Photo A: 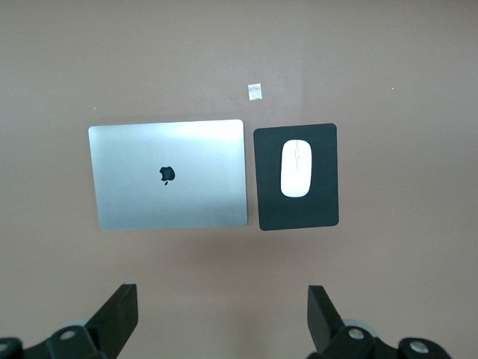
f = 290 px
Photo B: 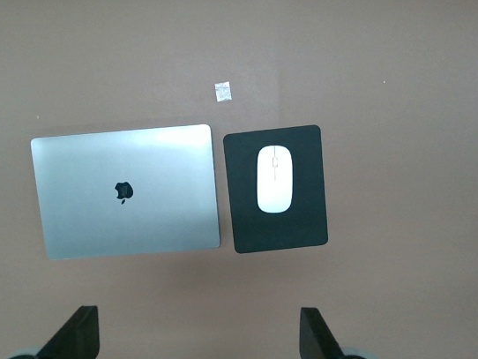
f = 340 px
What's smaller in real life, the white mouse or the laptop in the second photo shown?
The white mouse
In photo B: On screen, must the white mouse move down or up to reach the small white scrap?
Up
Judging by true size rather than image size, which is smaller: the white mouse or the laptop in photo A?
The white mouse
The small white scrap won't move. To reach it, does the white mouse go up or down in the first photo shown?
Up
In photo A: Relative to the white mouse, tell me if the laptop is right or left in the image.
Left
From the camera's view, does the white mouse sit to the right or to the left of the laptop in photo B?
Right
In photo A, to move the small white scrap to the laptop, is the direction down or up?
Down
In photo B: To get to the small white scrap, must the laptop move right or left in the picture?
Right
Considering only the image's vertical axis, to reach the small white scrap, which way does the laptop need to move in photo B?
Up
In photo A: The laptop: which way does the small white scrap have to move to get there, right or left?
Left
